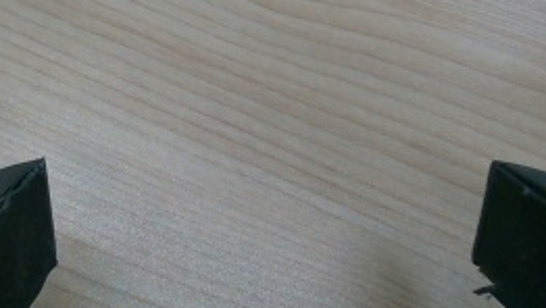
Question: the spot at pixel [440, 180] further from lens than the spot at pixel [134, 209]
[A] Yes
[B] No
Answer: [A]

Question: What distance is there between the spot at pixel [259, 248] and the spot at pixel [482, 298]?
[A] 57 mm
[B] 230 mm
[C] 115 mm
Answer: [A]

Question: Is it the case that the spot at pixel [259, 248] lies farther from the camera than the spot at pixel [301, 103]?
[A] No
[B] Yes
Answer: [A]

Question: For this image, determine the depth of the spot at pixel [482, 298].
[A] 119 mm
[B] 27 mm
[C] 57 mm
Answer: [A]

